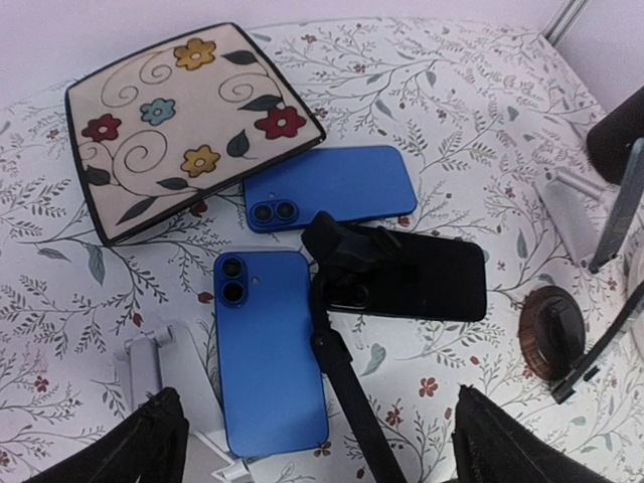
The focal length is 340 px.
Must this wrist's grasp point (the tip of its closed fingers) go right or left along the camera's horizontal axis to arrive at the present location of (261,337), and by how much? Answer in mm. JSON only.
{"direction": "left", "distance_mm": 40}

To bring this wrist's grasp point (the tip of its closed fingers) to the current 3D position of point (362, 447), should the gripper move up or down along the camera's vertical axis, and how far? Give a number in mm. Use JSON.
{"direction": "down", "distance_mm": 78}

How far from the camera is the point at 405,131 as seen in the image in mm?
331

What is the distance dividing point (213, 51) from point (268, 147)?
15.2cm

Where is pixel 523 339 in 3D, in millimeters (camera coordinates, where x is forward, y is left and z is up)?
(260, -183, -92)

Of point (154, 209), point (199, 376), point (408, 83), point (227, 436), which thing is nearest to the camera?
point (227, 436)

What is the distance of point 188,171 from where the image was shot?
270 millimetres

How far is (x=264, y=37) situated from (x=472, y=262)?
1.109 feet

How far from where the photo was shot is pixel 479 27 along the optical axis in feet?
1.48

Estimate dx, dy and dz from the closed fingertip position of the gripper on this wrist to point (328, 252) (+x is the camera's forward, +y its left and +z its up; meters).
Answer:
(0.107, -0.005, 0.043)

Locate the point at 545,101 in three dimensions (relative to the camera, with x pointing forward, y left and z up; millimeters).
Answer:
(404, -335, 200)

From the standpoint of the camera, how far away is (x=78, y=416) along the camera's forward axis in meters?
0.19

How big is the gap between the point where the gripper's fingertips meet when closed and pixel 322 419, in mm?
143

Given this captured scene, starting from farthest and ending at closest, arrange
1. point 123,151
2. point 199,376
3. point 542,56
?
point 542,56, point 123,151, point 199,376

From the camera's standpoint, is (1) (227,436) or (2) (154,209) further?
(2) (154,209)

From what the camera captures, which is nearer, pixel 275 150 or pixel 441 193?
pixel 275 150

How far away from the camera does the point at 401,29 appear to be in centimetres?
40.7

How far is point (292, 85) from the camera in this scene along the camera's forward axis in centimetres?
33.5

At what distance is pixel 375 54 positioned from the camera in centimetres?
37.4

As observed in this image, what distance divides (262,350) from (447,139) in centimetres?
27.5

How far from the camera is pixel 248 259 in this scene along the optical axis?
0.25m

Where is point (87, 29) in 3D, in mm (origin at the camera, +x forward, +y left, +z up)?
(269, 253, 226)

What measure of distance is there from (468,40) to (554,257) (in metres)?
0.34

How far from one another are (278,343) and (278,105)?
0.692 feet

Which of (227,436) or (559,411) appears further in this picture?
(559,411)

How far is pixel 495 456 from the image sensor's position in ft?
0.22

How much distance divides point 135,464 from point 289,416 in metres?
0.17
